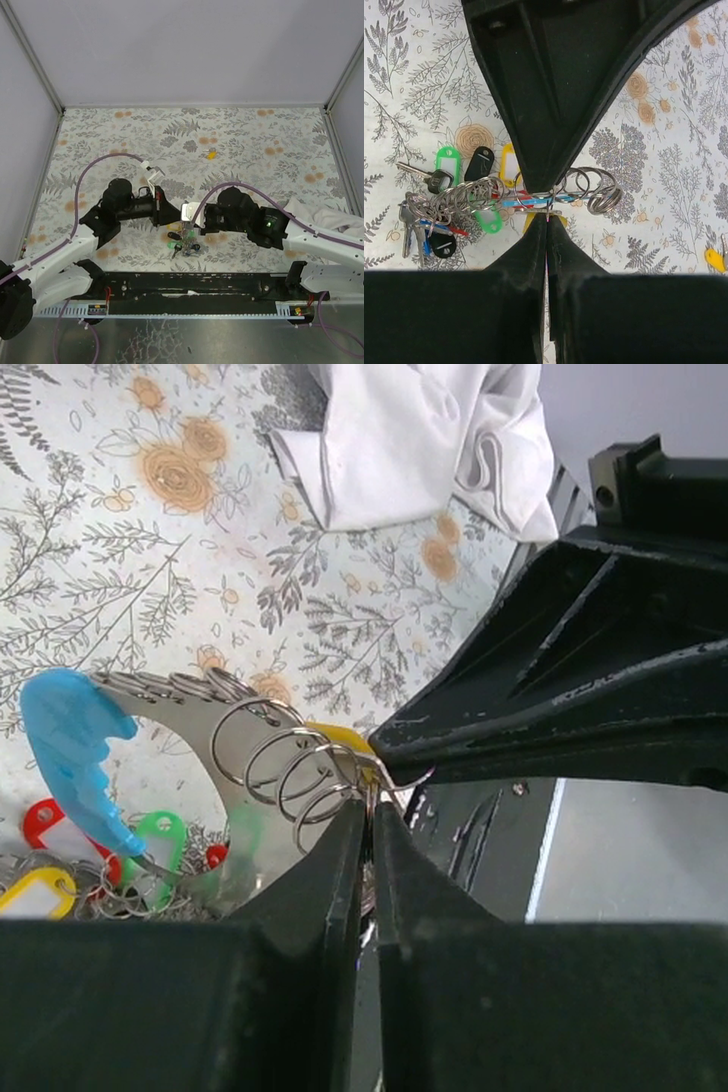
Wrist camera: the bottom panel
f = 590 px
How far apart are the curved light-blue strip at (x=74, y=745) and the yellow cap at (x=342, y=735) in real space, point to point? Roughly 3.1in
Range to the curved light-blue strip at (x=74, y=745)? Roughly 6.8in
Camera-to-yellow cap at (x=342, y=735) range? Roughly 6.2in
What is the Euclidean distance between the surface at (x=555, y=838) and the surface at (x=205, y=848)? Roughly 11.4in
